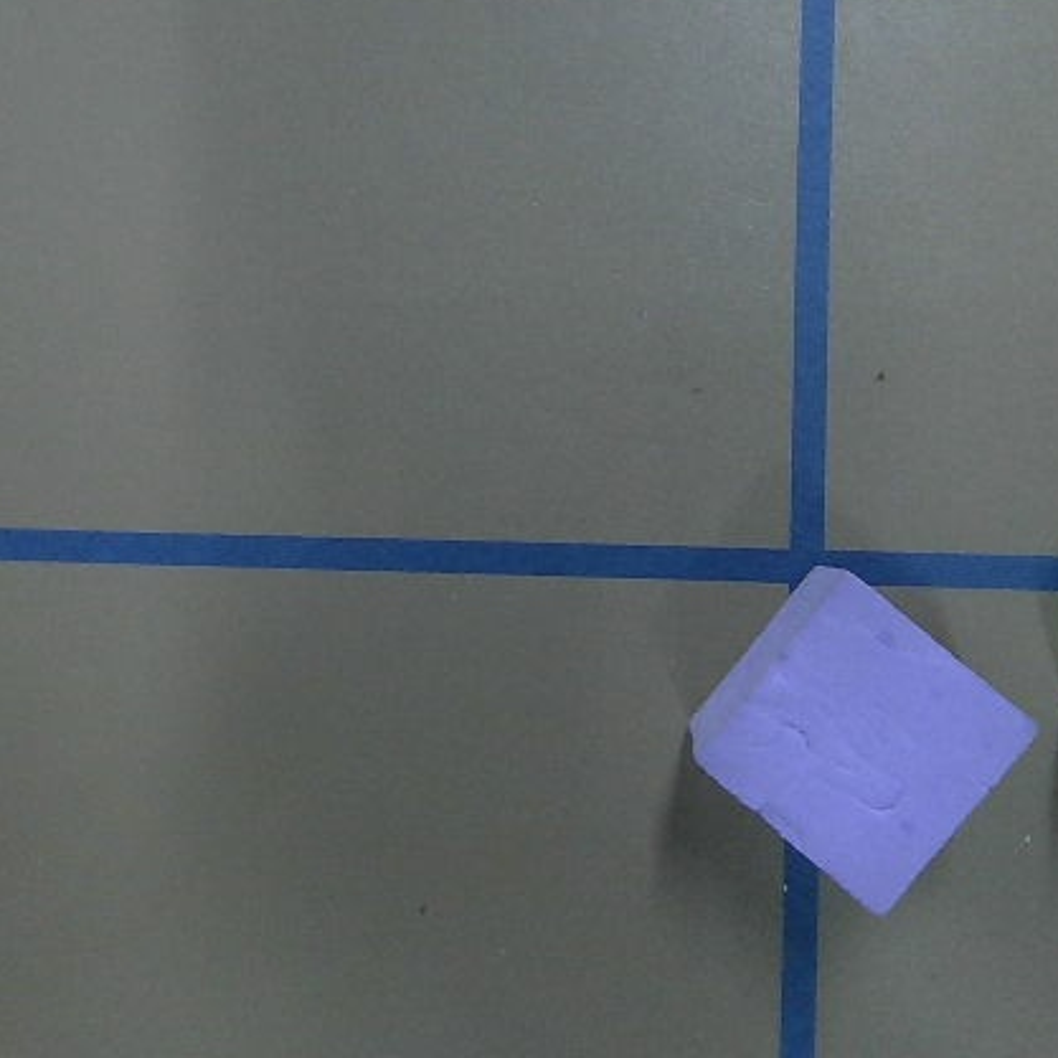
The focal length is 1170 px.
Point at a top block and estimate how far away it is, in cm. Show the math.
Location: (846, 729)
Opposite edges: (777, 829), (933, 642)
Apparent span = √((933 − 777)² + (829 − 642)²) = 244 px
Actual span ≈ 5.9 cm
Distance from the camera = focal length × actual span / apparent span = 1170 × 5.9 / 244 = 28.3 cm
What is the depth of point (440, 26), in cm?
36.7
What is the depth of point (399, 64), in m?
0.367
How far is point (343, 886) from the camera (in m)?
0.349
